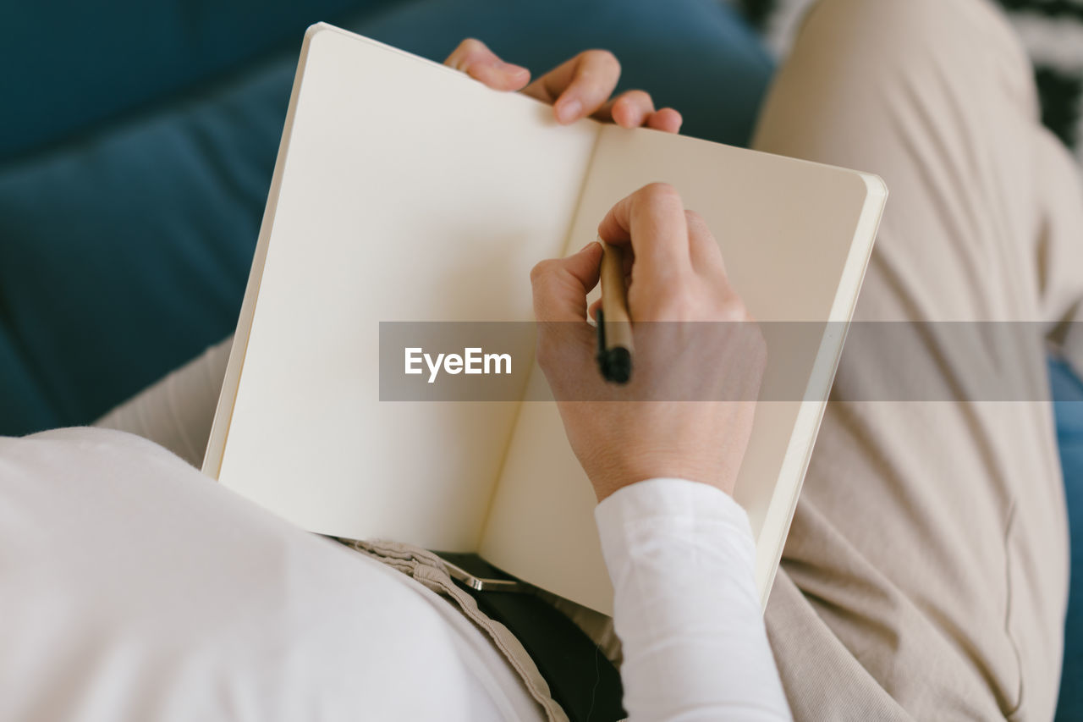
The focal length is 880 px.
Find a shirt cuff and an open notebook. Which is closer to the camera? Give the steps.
Shirt cuff: at (675, 518), depth: about 33.8 cm
Open notebook: at (469, 251), depth: about 40.9 cm
Compare the depths: 33.8 < 40.9
Answer: shirt cuff
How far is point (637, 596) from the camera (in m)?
0.337
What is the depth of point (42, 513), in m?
0.328
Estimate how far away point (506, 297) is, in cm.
42.0
